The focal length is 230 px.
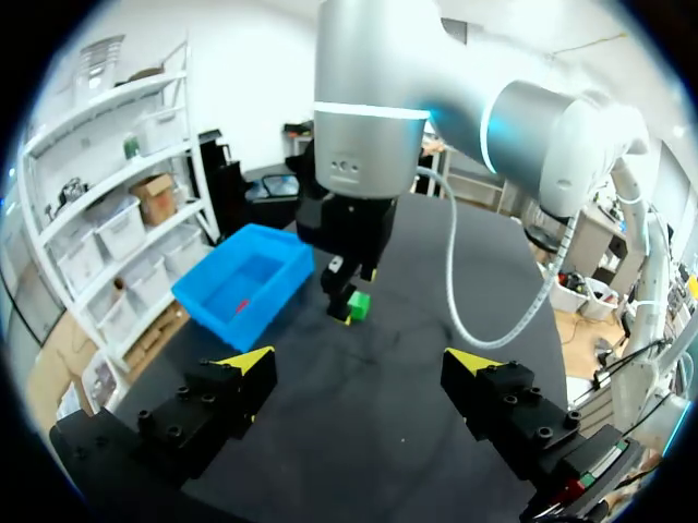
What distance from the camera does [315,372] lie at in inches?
11.23

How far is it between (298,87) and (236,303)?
278.0 cm

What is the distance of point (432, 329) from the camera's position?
348mm

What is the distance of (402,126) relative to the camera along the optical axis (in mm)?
141

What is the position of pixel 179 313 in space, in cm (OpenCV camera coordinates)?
(-117.2, 30.5, 114.6)

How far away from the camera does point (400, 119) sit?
13.6 centimetres

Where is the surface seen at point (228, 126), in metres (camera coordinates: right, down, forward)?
(-1.153, -1.237, 1.519)

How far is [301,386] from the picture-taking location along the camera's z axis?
26.6 cm

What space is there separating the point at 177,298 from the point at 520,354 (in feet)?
1.88

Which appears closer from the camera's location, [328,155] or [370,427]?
[328,155]

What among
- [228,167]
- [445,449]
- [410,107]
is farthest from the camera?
[228,167]

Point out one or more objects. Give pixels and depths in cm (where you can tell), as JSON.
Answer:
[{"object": "red cube", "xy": [241, 307]}, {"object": "blue box", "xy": [207, 296], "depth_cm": 36.8}, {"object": "green cube", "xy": [357, 307], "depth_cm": 34.8}]

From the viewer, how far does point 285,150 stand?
2.31m

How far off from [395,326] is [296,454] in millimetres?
241

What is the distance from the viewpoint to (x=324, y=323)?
0.35m

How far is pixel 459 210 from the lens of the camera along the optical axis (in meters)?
0.73

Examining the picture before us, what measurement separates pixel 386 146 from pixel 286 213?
1153mm

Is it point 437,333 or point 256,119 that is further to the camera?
point 256,119
